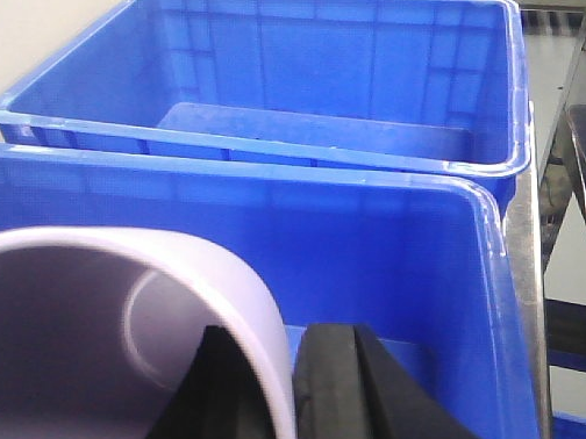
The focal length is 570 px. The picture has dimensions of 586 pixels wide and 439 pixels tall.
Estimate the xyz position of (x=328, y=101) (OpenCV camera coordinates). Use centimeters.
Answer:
(4.4, -14.9, 72.7)

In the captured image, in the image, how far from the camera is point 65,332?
149 millimetres

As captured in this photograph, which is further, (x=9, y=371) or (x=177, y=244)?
(x=9, y=371)

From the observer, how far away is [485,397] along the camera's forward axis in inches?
10.99

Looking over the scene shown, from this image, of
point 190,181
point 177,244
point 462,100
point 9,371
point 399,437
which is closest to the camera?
point 399,437

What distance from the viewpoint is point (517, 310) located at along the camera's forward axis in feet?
0.96

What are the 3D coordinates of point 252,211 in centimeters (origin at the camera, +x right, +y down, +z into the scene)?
(-2.9, -0.5, 40.8)

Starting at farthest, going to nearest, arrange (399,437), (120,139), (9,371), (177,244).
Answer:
(120,139) → (9,371) → (177,244) → (399,437)

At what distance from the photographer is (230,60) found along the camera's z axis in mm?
725

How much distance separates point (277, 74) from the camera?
0.72 meters

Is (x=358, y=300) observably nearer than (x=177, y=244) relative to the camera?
No

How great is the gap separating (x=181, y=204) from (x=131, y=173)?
41 millimetres

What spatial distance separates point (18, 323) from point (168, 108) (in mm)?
653

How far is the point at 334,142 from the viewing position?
0.70 m

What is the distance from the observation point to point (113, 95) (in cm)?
62.6

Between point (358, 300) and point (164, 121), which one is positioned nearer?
point (358, 300)

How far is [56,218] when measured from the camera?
44.6 cm

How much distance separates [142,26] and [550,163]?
1.693 feet

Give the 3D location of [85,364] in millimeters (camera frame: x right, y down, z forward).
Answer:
(-56, 39, 156)

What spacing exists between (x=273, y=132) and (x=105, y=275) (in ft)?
1.89

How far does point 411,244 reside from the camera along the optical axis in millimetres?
403

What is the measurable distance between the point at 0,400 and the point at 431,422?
9.5 centimetres

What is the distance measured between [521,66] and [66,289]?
1.530 feet
